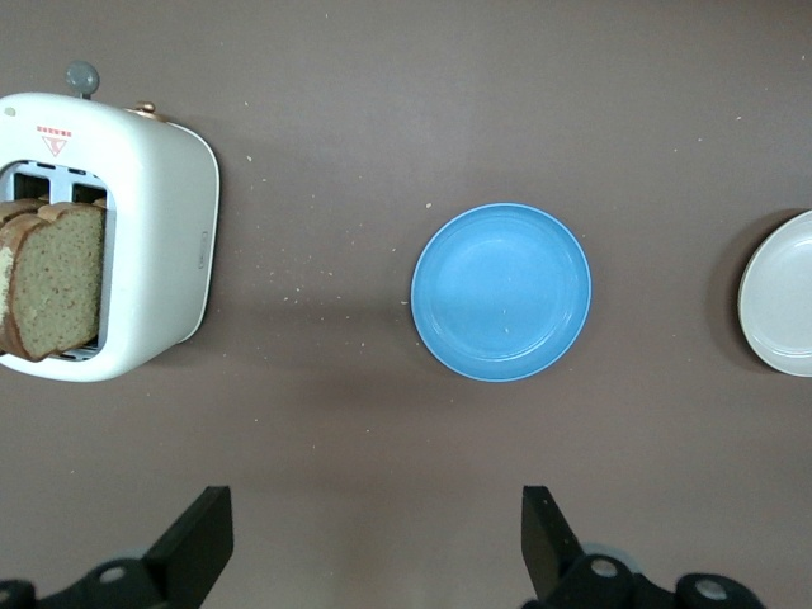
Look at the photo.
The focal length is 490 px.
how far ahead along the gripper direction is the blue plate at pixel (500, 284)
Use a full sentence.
In the pointing direction, the distance still to close between the jaws and the blue plate at pixel (500, 284) is 39.3 cm.
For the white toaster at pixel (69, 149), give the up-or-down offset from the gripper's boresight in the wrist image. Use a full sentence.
The up/down offset of the white toaster at pixel (69, 149) from the tool axis, in the gripper's own frame, is 16.3 cm up.
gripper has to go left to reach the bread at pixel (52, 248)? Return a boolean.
true
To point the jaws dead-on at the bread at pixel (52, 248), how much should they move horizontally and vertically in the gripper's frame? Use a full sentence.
Aligning the claw with the bread at pixel (52, 248) in gripper coordinates takes 23.6 cm left and 8.9 cm up.
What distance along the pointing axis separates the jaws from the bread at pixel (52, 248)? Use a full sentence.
The approach depth from the fingertips to the bread at pixel (52, 248) is about 17.9 cm.
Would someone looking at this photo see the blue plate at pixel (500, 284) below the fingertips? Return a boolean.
False.
